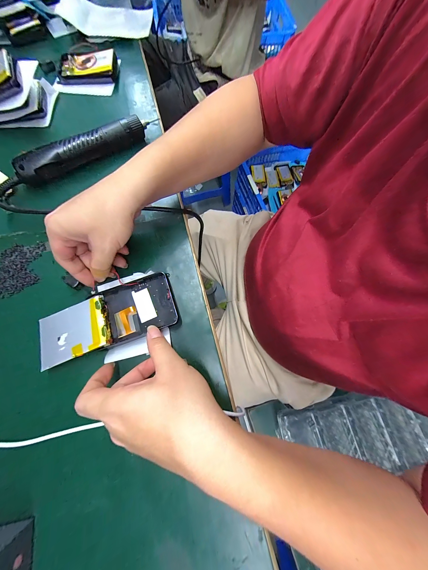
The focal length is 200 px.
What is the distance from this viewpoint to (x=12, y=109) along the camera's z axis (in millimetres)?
323

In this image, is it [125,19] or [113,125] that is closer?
[113,125]

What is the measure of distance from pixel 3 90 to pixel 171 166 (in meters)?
0.329

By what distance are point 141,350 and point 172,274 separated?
0.105 meters

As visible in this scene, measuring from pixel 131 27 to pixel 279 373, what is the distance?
0.760 meters

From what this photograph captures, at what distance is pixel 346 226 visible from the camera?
0.713ft

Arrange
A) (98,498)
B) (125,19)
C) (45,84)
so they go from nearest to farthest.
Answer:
(98,498) → (45,84) → (125,19)

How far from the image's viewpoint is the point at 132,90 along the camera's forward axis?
38.1 centimetres

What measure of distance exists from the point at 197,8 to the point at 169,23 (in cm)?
68.5

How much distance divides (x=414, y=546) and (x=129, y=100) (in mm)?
661

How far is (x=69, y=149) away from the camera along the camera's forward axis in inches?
11.59

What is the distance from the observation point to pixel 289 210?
30.8cm

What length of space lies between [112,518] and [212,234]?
456 mm

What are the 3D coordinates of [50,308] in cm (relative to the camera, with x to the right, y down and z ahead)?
(-20.7, 3.0, 25.4)

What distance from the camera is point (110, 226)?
0.684 ft

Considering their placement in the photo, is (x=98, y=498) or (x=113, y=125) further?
(x=113, y=125)

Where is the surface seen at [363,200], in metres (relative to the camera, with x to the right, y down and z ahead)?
(0.144, -0.082, 0.194)

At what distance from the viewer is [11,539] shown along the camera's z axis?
7.02 inches

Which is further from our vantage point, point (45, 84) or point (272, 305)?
point (45, 84)

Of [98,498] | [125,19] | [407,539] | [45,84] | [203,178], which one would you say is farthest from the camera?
[125,19]

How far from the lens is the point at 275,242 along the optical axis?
1.015 ft

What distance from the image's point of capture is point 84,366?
0.245 m

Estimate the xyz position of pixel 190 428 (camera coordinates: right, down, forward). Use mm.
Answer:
(-17, 105, 148)
